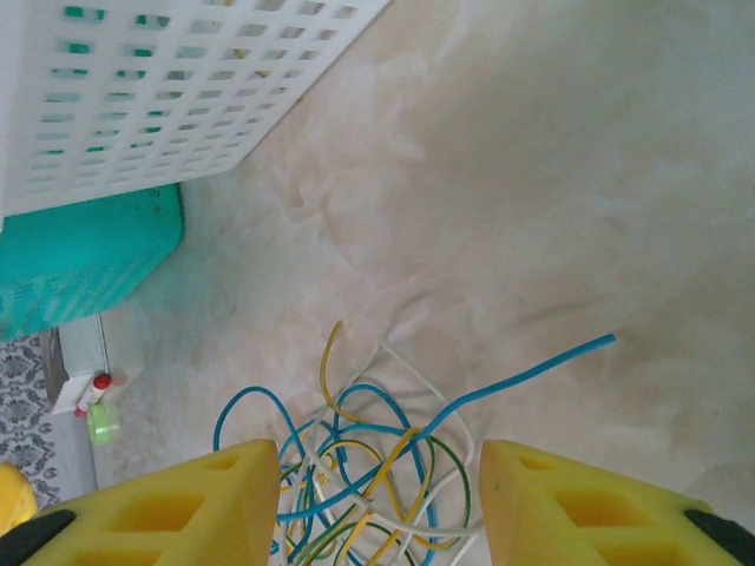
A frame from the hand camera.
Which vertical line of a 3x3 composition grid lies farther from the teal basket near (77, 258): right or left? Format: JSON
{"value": "right"}
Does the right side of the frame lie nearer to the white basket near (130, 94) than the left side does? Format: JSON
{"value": "no"}
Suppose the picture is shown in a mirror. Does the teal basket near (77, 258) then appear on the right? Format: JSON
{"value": "yes"}
